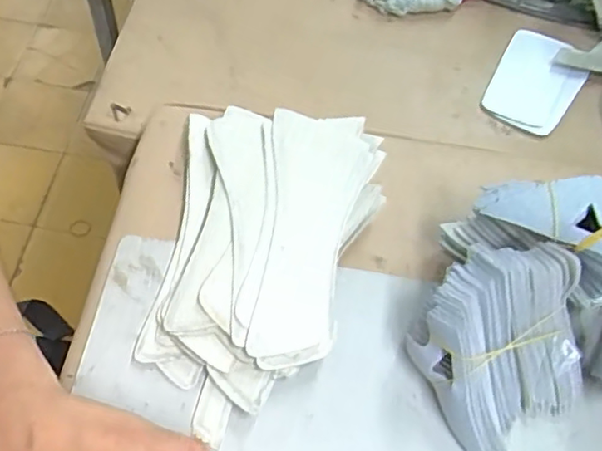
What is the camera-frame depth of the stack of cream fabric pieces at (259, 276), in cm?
35.8
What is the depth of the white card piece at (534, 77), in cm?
49.8
